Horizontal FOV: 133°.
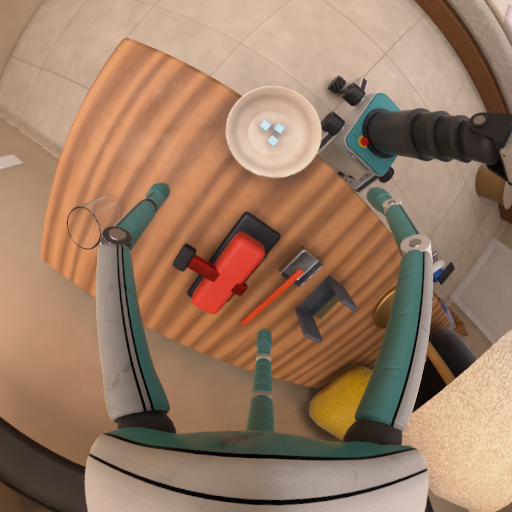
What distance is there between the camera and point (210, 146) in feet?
1.02

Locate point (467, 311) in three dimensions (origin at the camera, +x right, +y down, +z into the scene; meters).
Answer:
(2.122, 0.557, 1.427)

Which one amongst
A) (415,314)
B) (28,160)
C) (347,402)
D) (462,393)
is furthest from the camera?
(28,160)

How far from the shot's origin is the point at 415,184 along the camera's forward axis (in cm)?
114.0

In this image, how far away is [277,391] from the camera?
0.69 m

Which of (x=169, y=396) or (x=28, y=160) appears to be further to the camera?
(x=28, y=160)

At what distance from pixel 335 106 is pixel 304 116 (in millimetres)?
925

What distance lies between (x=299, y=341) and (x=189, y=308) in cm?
29.2

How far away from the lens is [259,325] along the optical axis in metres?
0.49

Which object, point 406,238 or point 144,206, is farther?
point 144,206

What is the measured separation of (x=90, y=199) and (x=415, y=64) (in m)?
1.78

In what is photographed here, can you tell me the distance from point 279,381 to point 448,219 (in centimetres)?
174.4

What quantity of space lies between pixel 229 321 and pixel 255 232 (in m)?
0.23

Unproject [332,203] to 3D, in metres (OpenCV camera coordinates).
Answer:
(0.137, -0.094, 0.371)

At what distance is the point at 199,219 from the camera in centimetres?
36.6

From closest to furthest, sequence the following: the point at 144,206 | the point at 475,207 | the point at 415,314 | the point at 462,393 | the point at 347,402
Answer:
1. the point at 415,314
2. the point at 144,206
3. the point at 462,393
4. the point at 347,402
5. the point at 475,207

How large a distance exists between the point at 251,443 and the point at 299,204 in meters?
0.37

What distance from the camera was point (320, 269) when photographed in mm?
435

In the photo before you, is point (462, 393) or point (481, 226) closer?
point (462, 393)

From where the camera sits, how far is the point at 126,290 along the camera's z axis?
0.06m

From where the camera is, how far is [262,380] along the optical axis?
0.476 ft

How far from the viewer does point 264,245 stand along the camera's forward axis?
38.3 cm

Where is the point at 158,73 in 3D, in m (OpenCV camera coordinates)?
(-0.155, -0.291, 0.240)
